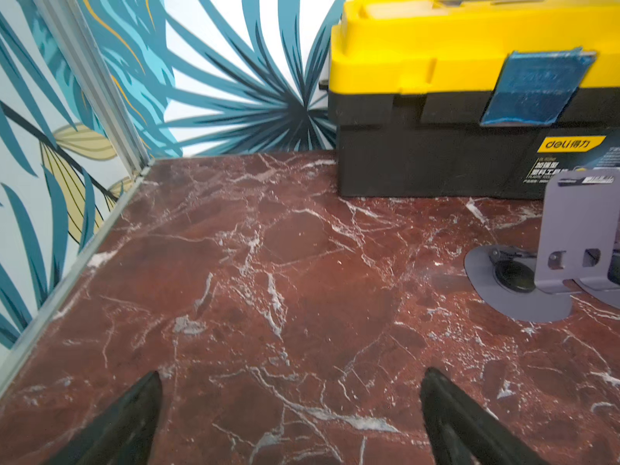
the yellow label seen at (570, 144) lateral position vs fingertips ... 11.4 inches to the right.
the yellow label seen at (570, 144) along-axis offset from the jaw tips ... 8.5 inches.
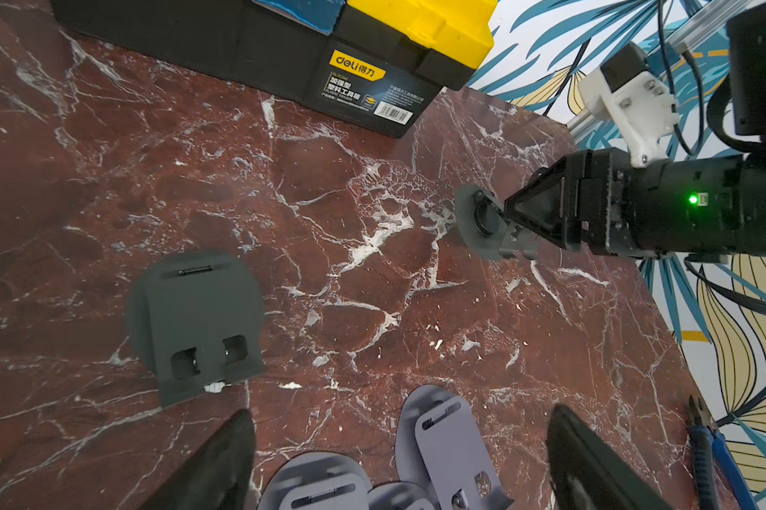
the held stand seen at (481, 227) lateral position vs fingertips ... 3.3 inches to the right.
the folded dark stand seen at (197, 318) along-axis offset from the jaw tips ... 4.5 inches.
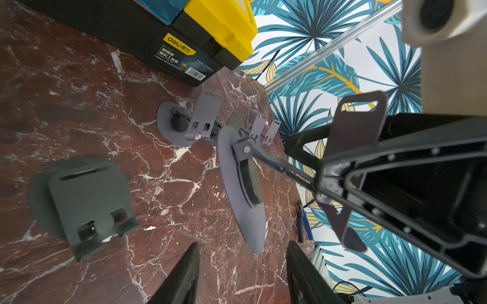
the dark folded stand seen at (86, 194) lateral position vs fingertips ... 6.4 inches to the left.
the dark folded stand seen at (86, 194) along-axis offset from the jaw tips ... 3.1 inches.
